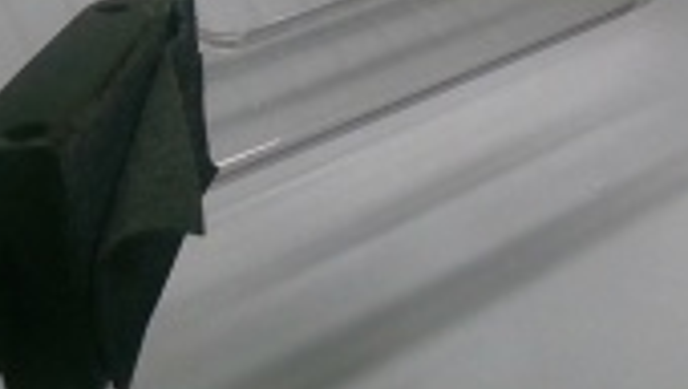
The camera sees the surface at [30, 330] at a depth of 3.1 inches.
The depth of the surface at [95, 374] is 3.2 inches.
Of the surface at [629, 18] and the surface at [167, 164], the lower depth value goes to the surface at [167, 164].
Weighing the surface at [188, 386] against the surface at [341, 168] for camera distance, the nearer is the surface at [188, 386].
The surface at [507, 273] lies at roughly 6.2 inches from the camera.
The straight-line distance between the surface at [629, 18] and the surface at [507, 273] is 2.9 inches.
